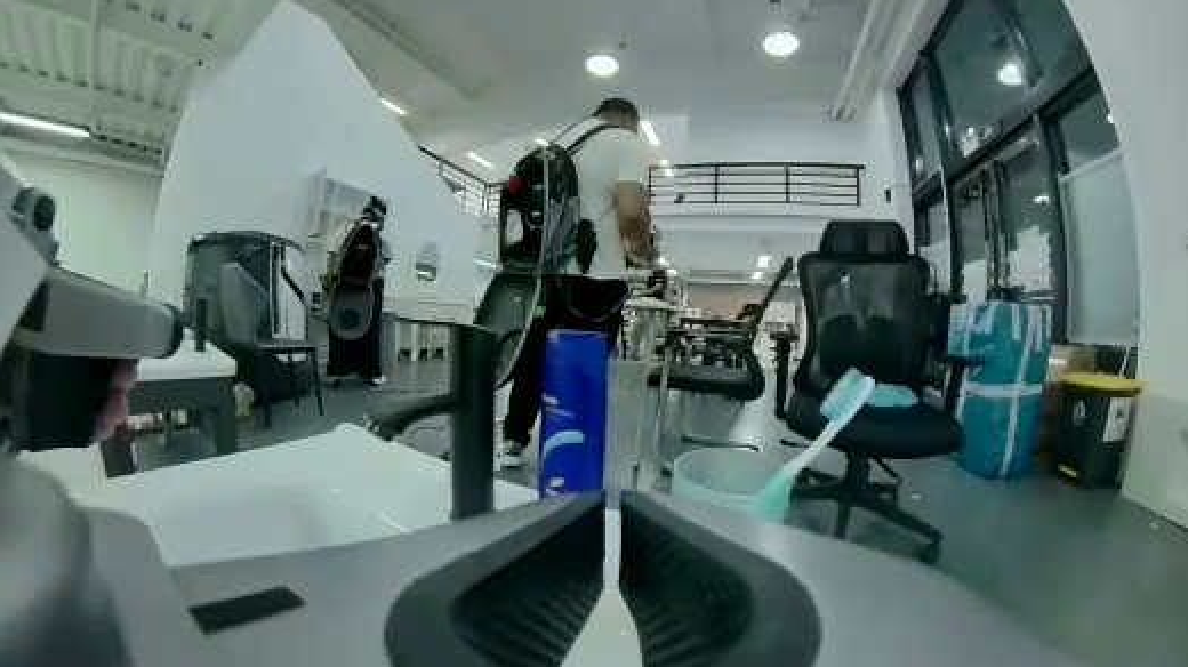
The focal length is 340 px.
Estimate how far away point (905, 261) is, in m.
1.10
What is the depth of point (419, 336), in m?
3.83
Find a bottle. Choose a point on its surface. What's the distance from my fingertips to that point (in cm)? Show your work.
Where the fingertips would meet: at (597, 481), depth ≈ 10.7 cm
Bottle: at (574, 412), depth ≈ 23.6 cm
Ahead = object depth − fingertip depth = 23.6 − 10.7 = 12.9 cm
Right of the fingertips ≈ -2.4 cm
Down from the fingertips ≈ 1.2 cm
Distance = √(ahead² + right² + down²) = √(12.9² + (-2.4)² + 1.2²) = 13.2 cm
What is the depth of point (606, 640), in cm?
17.9
